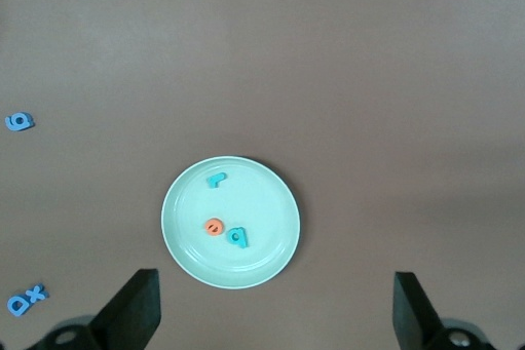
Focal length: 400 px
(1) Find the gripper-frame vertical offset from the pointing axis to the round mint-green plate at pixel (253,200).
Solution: 82 mm down.
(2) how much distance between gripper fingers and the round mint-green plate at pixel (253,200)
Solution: 421 mm.
